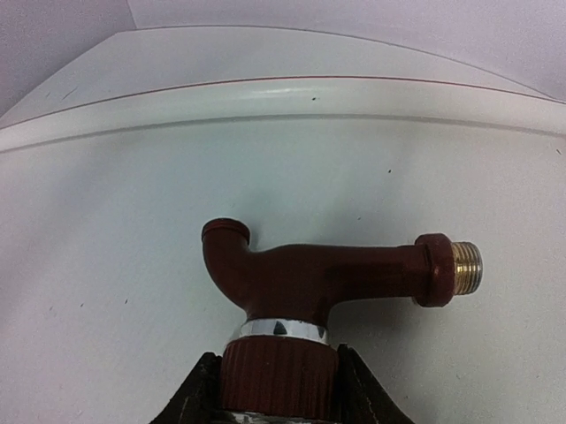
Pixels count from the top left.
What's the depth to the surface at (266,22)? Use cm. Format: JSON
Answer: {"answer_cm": 38.1}
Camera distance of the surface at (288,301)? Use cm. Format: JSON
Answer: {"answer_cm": 8.5}
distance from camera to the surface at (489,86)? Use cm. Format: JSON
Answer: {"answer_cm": 21.7}
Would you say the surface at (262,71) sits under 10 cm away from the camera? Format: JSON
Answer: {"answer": false}
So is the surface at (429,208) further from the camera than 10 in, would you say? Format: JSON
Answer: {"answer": false}
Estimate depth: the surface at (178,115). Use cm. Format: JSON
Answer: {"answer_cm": 20.4}
